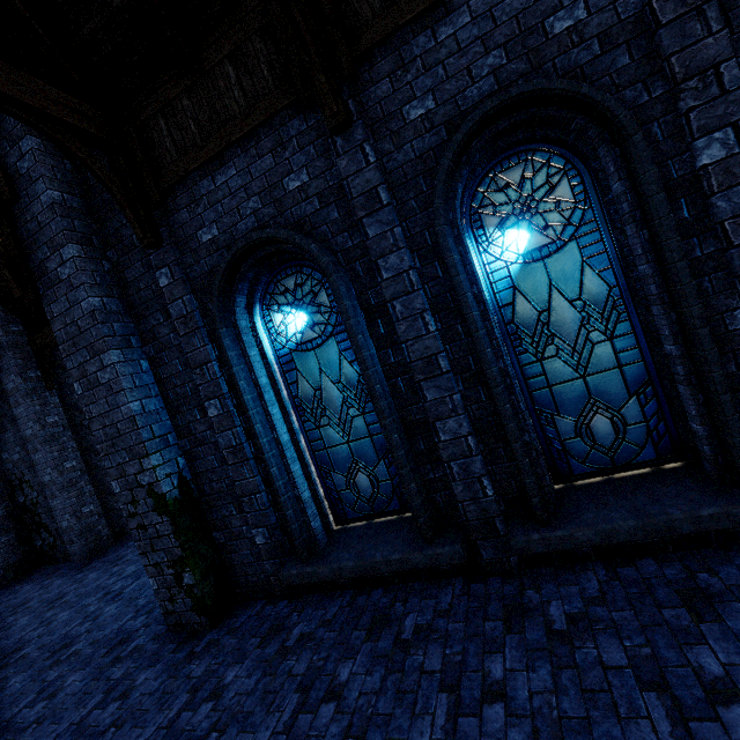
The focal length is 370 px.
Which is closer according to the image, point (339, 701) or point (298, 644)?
point (339, 701)

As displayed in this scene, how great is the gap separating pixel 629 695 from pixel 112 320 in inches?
268

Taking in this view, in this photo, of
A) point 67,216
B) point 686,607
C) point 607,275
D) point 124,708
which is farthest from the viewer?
point 67,216

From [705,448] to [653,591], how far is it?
1.40 metres

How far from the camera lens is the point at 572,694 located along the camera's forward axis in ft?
8.98

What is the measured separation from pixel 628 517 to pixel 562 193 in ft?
10.8

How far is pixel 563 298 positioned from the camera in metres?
4.03

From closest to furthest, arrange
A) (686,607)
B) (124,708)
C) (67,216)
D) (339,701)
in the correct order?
(686,607), (339,701), (124,708), (67,216)

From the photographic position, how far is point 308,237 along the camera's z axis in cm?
428

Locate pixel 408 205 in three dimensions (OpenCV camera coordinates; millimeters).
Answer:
(422, -1793, 4027)

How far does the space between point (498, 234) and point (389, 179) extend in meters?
1.36

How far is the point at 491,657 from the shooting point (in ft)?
10.7

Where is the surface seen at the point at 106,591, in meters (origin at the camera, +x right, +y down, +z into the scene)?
(-5.82, 4.90, 8.18)

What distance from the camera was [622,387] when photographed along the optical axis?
3.97 meters

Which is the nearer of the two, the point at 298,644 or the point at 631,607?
the point at 631,607

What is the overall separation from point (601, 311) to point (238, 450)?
189 inches

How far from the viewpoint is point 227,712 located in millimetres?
3699

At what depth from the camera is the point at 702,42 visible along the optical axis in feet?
9.95

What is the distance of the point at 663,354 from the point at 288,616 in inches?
213

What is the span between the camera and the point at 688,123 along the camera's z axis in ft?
10.3

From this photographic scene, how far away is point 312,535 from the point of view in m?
4.99

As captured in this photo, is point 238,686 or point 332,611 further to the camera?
point 332,611

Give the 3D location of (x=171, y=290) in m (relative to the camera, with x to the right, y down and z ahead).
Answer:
(-2.76, -1.10, 5.14)
